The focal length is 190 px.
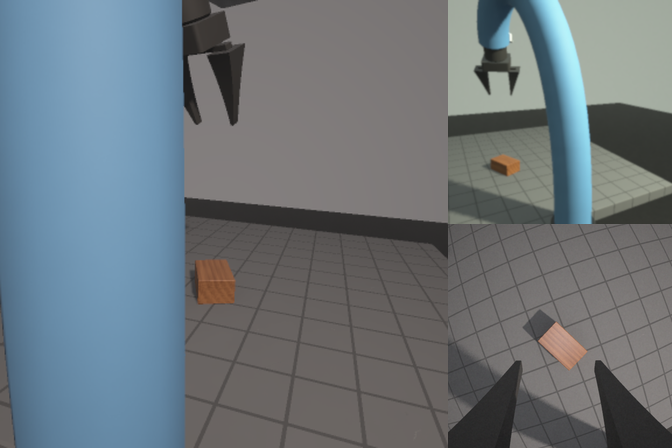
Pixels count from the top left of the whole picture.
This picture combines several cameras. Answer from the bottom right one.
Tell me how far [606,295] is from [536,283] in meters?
0.148

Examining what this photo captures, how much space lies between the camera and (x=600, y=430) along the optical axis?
39.0 cm

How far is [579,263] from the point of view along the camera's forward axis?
386 mm

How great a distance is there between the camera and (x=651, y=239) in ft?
1.261

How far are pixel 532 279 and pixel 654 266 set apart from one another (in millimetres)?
277

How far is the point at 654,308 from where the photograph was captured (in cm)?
38.6

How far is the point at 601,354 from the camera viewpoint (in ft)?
1.273

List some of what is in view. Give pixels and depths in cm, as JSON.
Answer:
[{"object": "block", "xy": [562, 346], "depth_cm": 35.3}]

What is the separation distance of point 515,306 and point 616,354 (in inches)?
9.13

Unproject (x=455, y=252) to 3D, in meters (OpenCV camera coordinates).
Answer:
(-0.253, -0.203, 0.388)

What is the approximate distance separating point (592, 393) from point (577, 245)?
31.9cm

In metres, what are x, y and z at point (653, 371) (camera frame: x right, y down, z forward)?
(0.206, 0.078, 0.388)

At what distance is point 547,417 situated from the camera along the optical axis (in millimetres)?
390

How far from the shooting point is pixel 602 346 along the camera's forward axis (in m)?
0.388

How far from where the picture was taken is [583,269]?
1.268 ft
